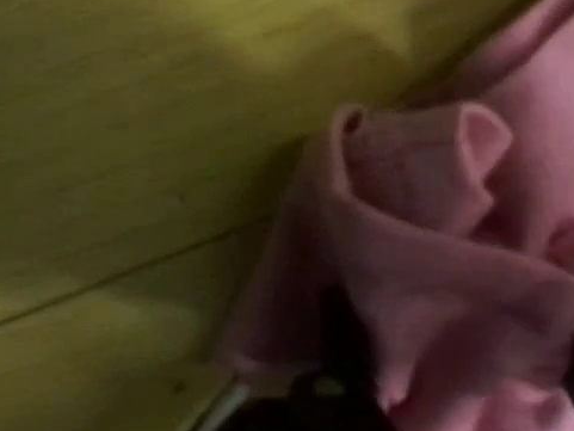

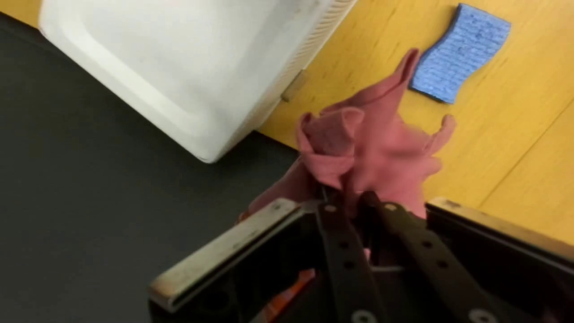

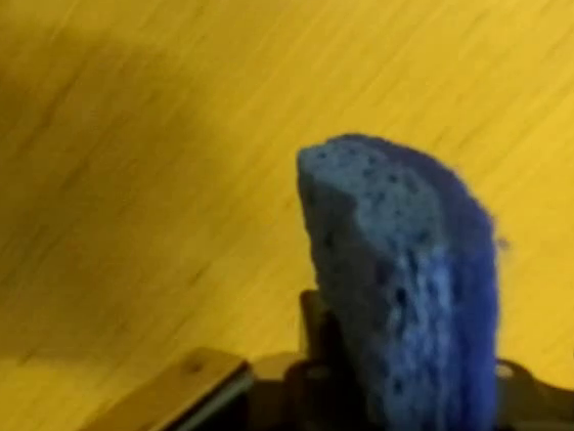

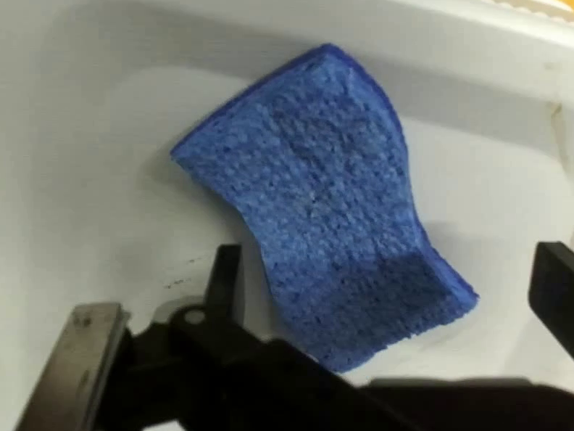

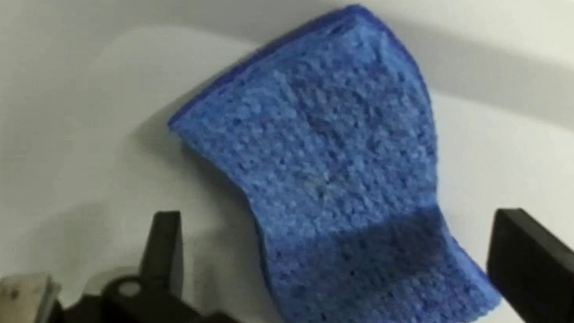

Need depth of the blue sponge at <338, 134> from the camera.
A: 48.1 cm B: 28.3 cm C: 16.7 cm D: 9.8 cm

C

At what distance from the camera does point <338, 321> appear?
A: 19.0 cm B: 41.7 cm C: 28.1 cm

A

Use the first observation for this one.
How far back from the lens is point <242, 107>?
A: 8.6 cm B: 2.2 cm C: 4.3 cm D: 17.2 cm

D

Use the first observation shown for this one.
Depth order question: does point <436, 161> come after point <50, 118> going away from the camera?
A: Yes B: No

B

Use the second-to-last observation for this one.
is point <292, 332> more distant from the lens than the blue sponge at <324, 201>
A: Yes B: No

A

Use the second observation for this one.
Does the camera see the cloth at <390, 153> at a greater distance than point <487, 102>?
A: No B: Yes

A

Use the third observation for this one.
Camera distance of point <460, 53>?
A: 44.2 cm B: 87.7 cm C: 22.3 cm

C

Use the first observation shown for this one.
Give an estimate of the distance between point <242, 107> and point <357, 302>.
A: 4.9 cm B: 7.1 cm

A

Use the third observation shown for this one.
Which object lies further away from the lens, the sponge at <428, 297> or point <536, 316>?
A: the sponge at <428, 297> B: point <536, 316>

B

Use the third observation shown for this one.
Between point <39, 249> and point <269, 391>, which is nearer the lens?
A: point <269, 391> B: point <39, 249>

A

